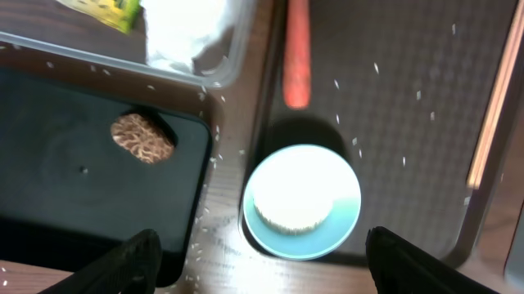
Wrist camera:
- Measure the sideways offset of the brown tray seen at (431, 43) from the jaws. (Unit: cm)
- 19.1 cm right
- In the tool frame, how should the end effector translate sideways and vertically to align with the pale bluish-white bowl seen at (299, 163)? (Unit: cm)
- 3.9 cm right, 7.2 cm down
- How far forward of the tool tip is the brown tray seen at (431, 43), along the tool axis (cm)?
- 25.0 cm
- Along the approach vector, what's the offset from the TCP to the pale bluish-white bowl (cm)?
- 18.2 cm
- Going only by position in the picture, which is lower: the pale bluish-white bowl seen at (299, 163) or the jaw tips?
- the jaw tips
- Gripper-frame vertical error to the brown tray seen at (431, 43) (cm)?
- 4.7 cm up
